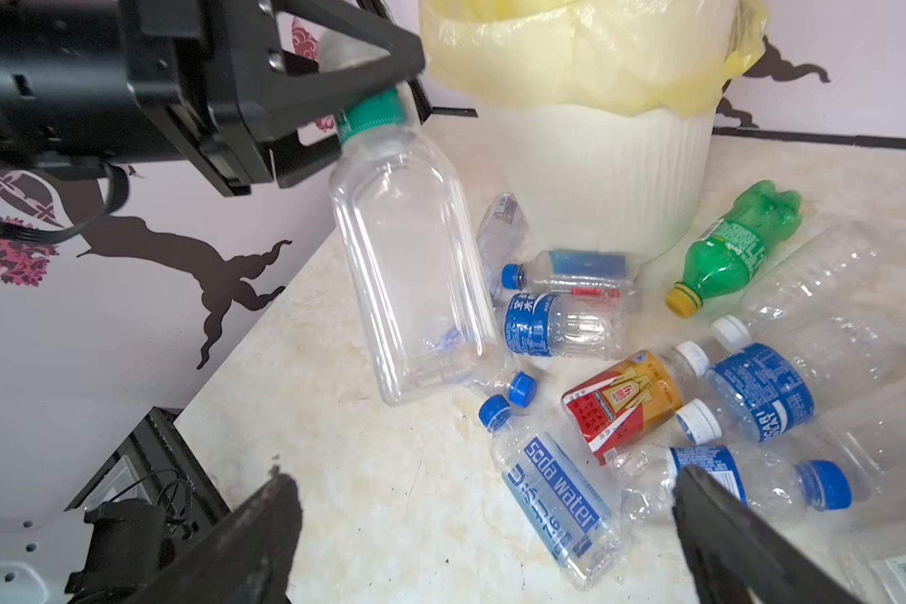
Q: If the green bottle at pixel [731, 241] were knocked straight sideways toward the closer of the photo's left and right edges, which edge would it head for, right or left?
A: right
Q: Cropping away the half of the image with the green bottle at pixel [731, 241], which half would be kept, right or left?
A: left
